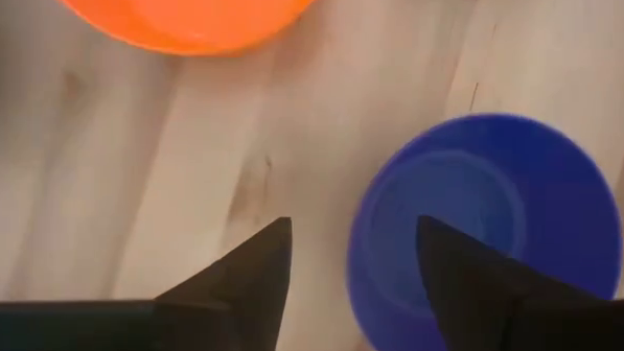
how much do i slide the jaws over and up or down so they're lined up on the orange bowl at column 187, row 12
Report lengths in inches. Count right and up as positive. -> (-2.9, 2.8)
1 in forward along the gripper axis — would that still leave it short of the blue bowl at column 485, row 228? (yes/no) -> yes
How far is the orange bowl at column 187, row 12 beyond where the jaws currently end, along the gripper axis (inches)? -> 2.9
Please say if the blue bowl at column 485, row 228 is on the left or right of the tool. -> right
